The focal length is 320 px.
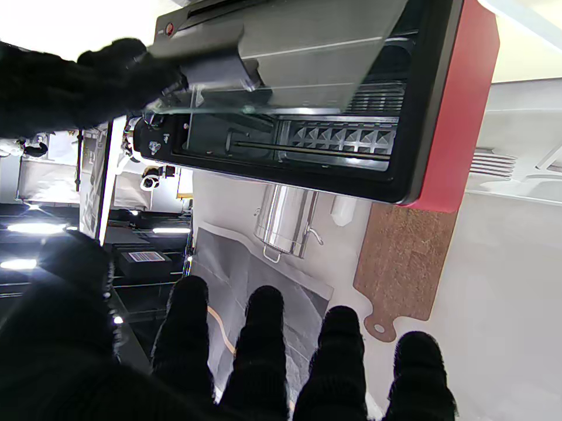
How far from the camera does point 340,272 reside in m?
0.642

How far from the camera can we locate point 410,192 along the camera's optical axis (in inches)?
7.63

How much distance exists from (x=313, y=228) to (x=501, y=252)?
335 mm

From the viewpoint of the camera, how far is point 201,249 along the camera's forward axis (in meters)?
1.033

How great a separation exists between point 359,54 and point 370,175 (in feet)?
0.274

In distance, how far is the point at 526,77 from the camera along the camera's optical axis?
1.435 ft

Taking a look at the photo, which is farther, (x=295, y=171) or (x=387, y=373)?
(x=387, y=373)

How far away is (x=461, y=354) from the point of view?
0.491 metres

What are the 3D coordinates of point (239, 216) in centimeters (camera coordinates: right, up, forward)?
(-11.8, -1.6, 89.6)

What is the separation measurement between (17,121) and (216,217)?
82.6cm

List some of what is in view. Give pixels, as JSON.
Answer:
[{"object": "wire rack", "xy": [339, 140]}]

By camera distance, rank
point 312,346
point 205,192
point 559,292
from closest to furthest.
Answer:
point 559,292 → point 312,346 → point 205,192

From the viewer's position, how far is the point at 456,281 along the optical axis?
503mm

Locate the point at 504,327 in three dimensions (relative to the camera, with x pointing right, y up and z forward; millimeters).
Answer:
(312, -164, 457)

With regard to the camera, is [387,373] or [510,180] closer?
[510,180]

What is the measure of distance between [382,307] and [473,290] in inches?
5.81

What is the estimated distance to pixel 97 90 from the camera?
0.166 meters

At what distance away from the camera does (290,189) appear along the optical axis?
75.6 centimetres
